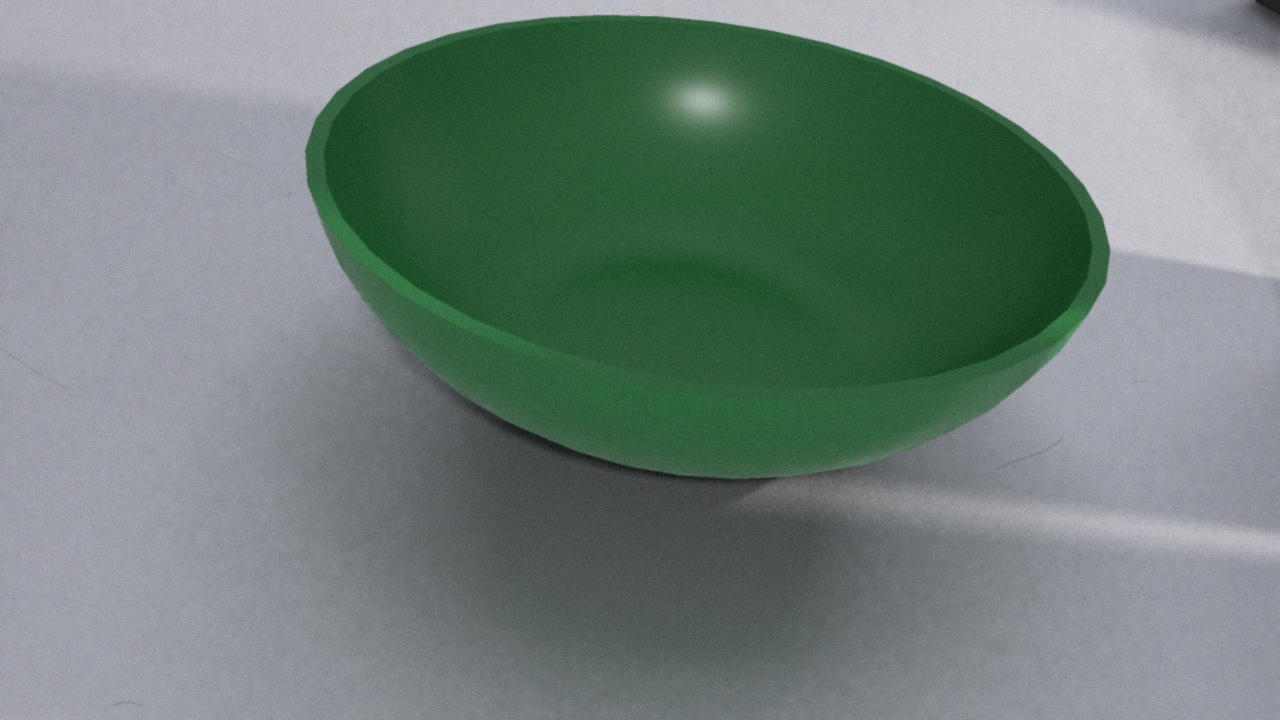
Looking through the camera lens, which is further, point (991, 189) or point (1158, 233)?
point (1158, 233)

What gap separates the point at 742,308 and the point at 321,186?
0.089 m

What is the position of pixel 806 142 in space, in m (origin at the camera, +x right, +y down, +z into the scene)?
(0.035, -0.045, 0.319)

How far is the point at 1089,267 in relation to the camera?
0.821 ft

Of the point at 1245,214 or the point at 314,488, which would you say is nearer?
the point at 314,488

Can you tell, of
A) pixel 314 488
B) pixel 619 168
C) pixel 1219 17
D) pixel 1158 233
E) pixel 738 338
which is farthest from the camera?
pixel 1219 17

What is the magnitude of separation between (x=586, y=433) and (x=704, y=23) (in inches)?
5.05

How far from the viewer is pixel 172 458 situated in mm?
246

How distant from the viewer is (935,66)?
419mm

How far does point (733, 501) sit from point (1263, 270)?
158mm

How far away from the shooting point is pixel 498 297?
289 millimetres

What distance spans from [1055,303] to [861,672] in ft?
0.248

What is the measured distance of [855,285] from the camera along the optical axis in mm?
303

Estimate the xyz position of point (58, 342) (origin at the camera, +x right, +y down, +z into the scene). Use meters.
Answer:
(-0.102, -0.003, 0.268)

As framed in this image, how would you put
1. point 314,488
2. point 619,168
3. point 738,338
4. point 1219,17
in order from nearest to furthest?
point 314,488 < point 738,338 < point 619,168 < point 1219,17

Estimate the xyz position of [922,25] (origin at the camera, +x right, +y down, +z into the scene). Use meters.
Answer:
(0.082, -0.097, 0.444)

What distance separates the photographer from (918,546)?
248 millimetres

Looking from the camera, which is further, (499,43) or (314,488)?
(499,43)

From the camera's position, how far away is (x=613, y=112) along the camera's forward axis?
320mm

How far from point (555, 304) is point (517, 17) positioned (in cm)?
15.1

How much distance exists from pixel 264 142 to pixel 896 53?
0.588 ft

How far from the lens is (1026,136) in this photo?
0.291 m

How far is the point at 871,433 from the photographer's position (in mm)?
220
